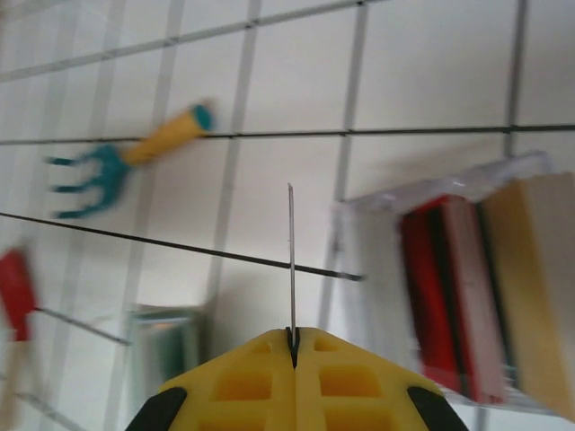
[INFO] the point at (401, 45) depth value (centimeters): 24
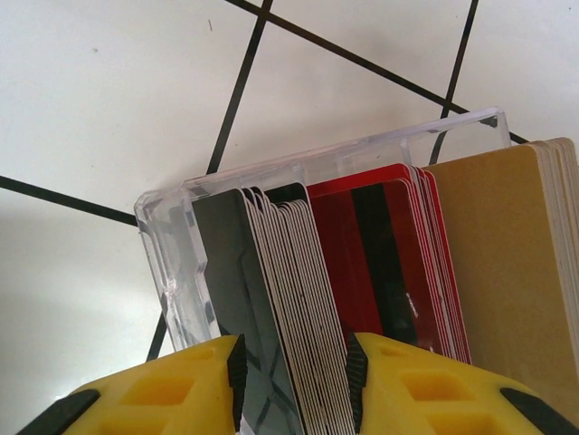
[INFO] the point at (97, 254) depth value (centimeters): 14
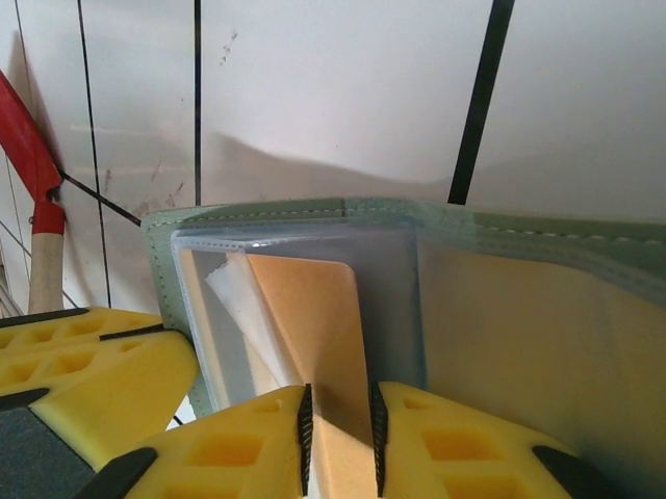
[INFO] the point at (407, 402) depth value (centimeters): 8
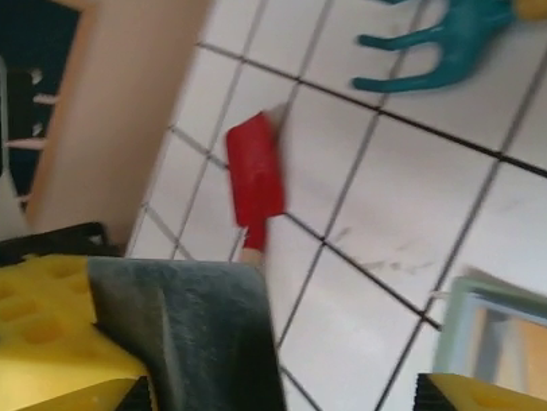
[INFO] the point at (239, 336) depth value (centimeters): 9
